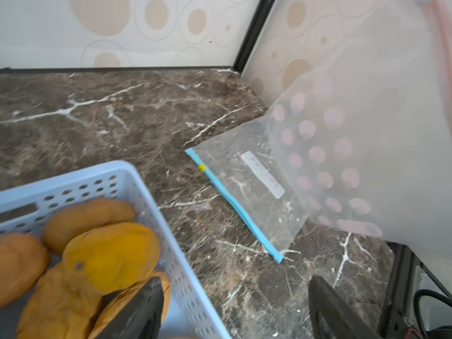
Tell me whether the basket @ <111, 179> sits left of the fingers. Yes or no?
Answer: Yes
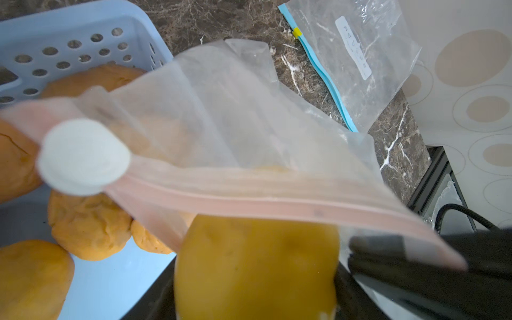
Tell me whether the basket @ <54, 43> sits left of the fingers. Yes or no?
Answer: Yes
